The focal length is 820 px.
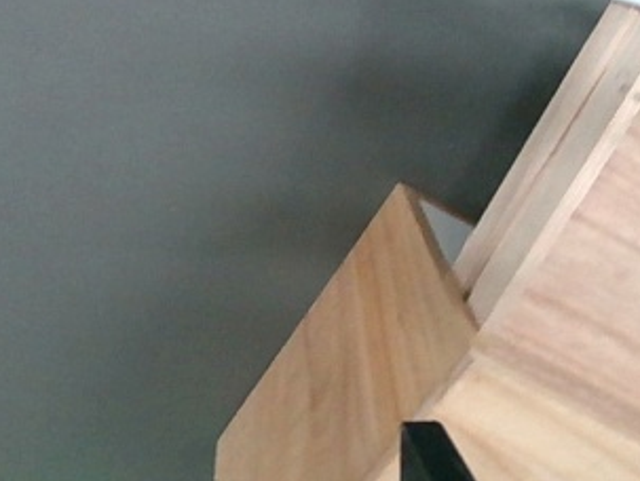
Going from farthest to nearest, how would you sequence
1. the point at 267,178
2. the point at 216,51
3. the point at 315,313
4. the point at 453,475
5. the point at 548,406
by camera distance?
the point at 315,313, the point at 267,178, the point at 216,51, the point at 548,406, the point at 453,475

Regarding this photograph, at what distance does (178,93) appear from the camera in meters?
0.530

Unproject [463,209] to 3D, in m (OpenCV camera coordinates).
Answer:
(0.097, -0.022, 0.582)

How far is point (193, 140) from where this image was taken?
54.5 centimetres

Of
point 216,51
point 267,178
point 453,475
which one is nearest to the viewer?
point 453,475

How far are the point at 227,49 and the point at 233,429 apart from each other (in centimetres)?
29.4

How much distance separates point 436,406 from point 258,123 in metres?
0.235

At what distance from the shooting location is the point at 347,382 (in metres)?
0.490

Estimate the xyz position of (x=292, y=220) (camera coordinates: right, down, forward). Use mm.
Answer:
(-20, -15, 577)

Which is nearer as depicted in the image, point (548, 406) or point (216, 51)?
point (548, 406)

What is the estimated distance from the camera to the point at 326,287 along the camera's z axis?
59.8 centimetres

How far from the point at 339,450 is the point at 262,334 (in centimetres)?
17.5

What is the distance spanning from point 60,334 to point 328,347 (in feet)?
0.697

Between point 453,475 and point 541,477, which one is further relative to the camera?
point 541,477

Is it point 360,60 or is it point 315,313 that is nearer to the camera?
point 360,60

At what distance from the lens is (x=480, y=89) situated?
543mm

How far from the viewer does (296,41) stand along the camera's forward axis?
519mm

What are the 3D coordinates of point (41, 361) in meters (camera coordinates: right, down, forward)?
(-0.215, 0.094, 0.620)

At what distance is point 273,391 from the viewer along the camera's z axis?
60.0 centimetres

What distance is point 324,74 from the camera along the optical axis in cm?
53.1

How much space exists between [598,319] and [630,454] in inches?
3.66

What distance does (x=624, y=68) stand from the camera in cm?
38.4

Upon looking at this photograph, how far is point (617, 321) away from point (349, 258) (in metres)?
0.180
